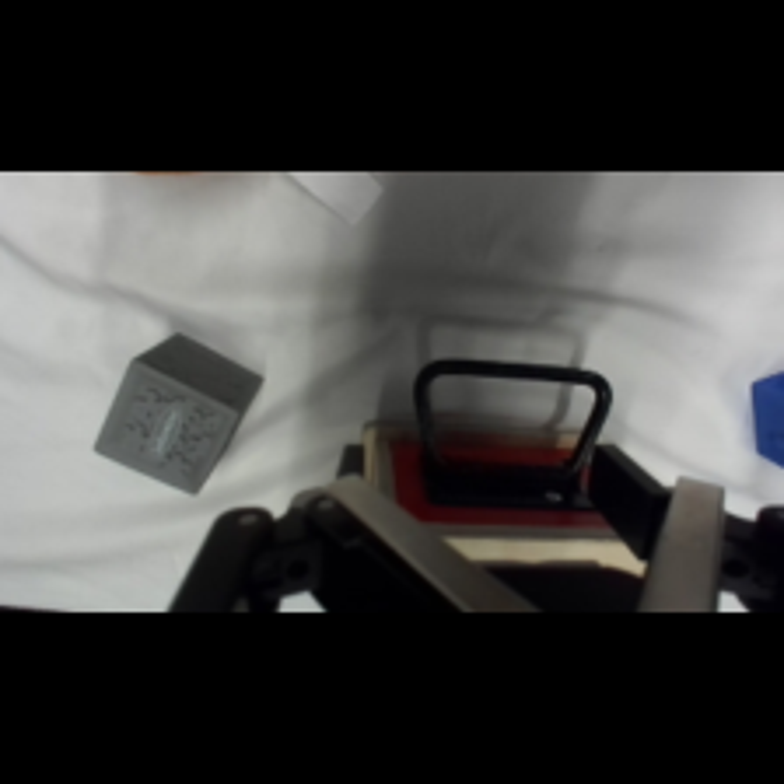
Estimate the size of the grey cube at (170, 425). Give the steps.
Physical size ≈ 7.3 cm
Endpoints: (147, 473), (208, 351)
Apparent size = sqrt((208 - 147)^2 + (473 - 351)^2) = 136 px
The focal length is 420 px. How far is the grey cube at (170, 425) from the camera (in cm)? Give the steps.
Distance = focal length * physical size / apparent size = 420 * 7.3 / 136 = 22.5 cm
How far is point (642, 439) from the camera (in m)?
0.29
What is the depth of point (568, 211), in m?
0.23
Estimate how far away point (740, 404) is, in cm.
28.2
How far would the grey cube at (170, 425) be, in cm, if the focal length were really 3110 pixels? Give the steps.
Distance = focal length * physical size / apparent size = 3110 * 7.3 / 136 = 166.9 cm
